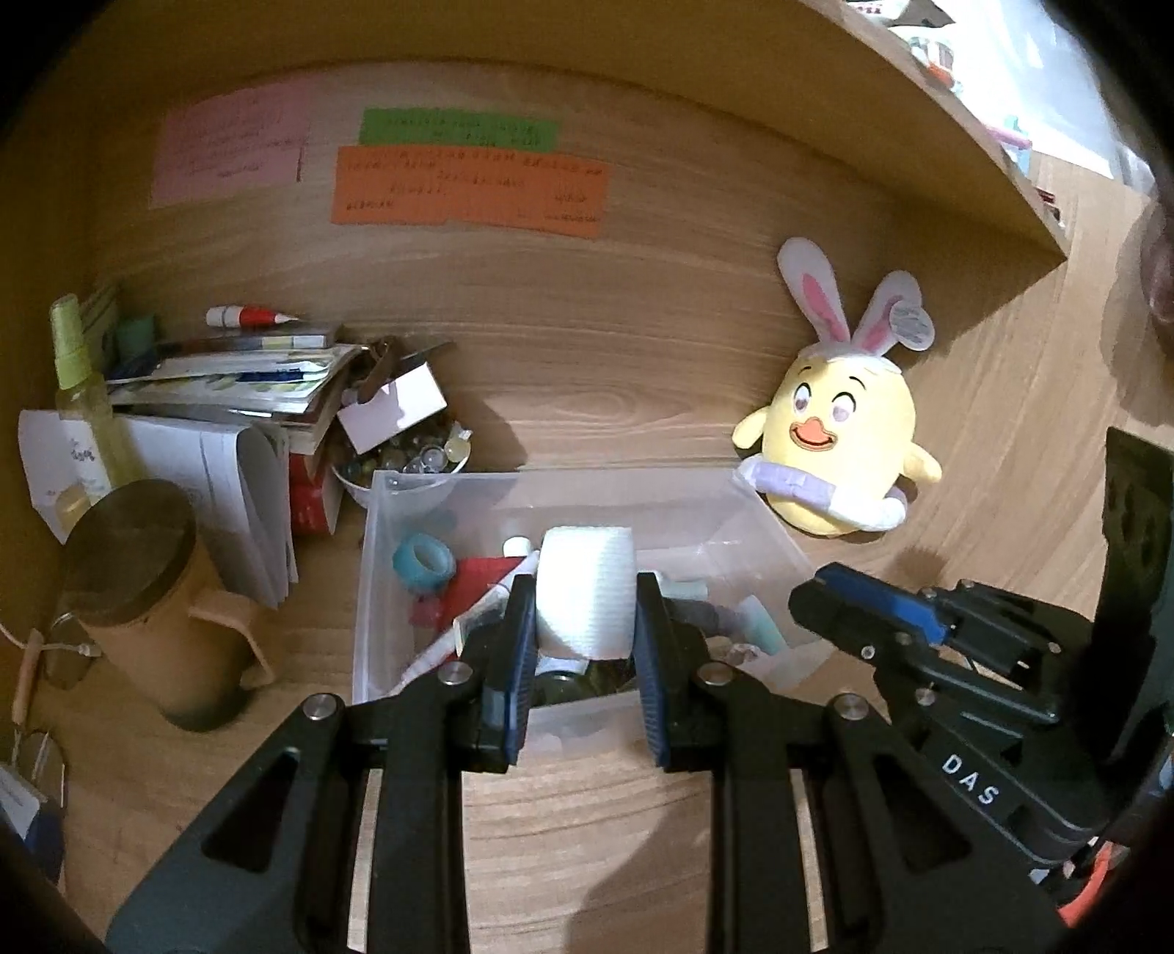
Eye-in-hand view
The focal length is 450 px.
Question: Estimate the offset from the camera to the white tape roll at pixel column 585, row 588 in centimetres, expressed along x right, y up, z backward.
Answer: [0.0, -2.7, -10.7]

Question: Using a camera-centered coordinate system with x right, y up, z backward, where is the yellow chick plush, in centimetres?
Answer: [21.3, 4.5, -34.0]

Question: Estimate the camera-relative 3D coordinates of the brown mug. Units: centimetres. Axes: x right, y up, z backward.
Answer: [-17.8, -7.8, -15.6]

